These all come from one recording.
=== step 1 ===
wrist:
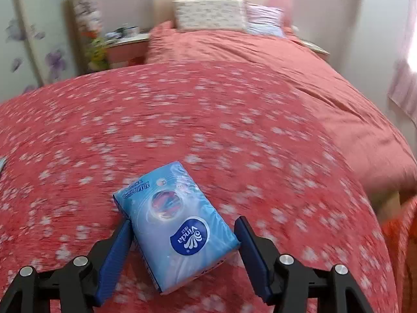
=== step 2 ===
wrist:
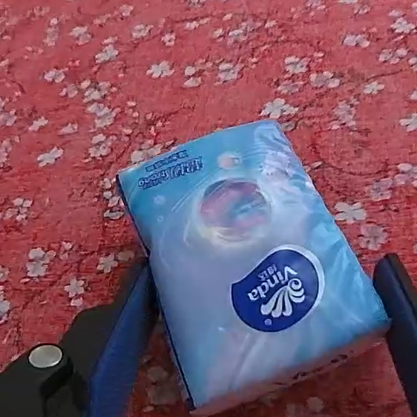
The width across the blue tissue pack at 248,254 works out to 4.7cm.
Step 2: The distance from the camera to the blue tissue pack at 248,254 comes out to 10.5cm.
